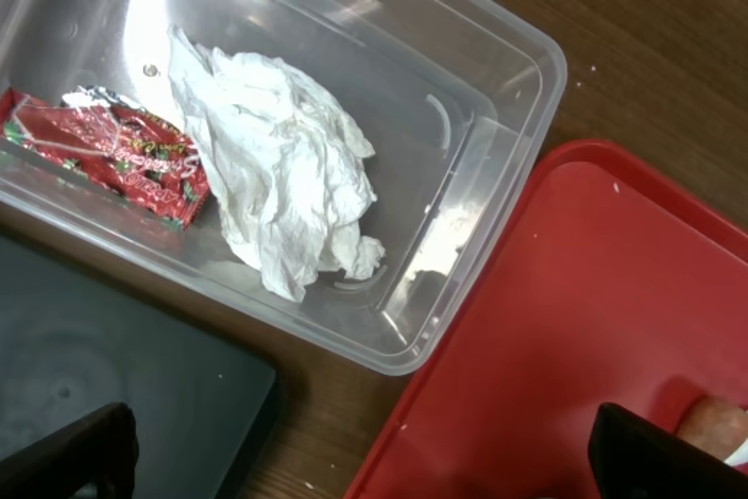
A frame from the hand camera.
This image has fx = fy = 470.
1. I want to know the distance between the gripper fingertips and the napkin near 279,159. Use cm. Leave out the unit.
19.7
